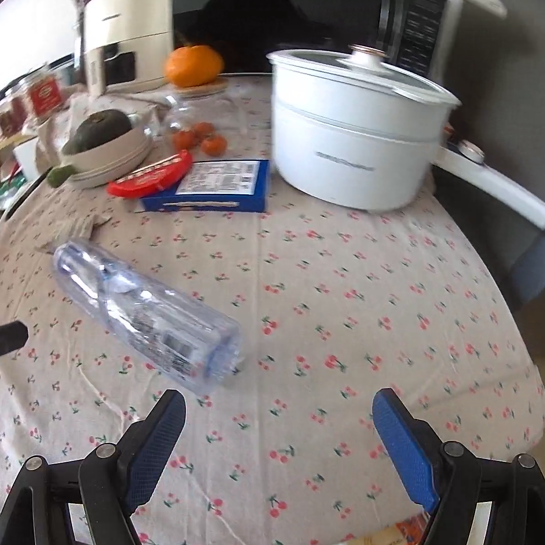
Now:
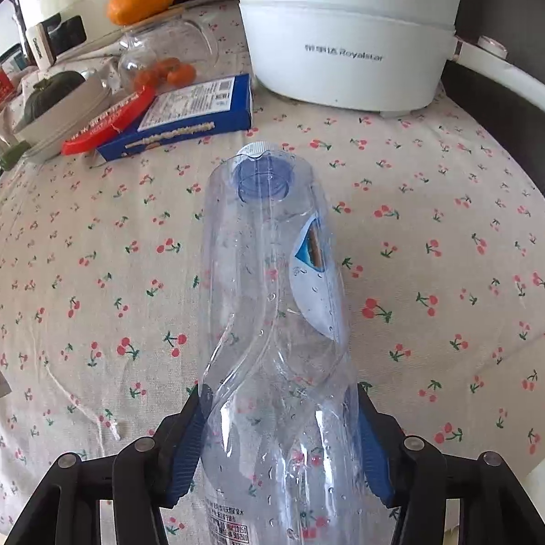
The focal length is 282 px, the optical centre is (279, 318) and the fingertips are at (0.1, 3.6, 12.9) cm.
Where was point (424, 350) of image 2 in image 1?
[365, 393]
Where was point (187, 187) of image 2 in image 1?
[211, 253]
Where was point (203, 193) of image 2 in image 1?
[223, 261]
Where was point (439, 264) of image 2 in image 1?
[387, 335]
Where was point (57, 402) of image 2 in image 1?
[85, 395]
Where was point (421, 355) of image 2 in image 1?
[363, 396]
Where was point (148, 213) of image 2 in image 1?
[179, 267]
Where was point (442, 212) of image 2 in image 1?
[397, 297]
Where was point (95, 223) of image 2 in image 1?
[134, 263]
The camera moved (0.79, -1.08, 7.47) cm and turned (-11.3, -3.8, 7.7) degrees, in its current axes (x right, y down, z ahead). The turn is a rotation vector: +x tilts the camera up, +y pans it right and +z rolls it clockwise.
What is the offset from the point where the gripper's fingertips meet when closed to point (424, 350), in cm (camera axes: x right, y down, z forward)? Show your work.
In image 1: (365, 393)
Lens distortion: too large to triangulate
Depth by eye: about 14.4 cm
Right of the camera: about 8.2 cm
Down from the camera: about 1.9 cm
From the fingertips = (right, down, depth) - fingertips = (8.2, 1.9, 14.4) - (0.1, 3.6, 12.9) = (8.1, -1.7, 1.5) cm
Is that point where the fingertips would close? no
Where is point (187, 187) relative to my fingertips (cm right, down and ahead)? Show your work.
In image 1: (211, 253)
Lens distortion: too large to triangulate
Depth by eye: about 19.7 cm
Right of the camera: about -7.3 cm
Down from the camera: about -10.4 cm
From the fingertips = (right, down, depth) - fingertips = (-7.3, -10.4, 19.7) - (0.1, 3.6, 12.9) = (-7.4, -14.0, 6.8) cm
Is that point where the fingertips would close? no
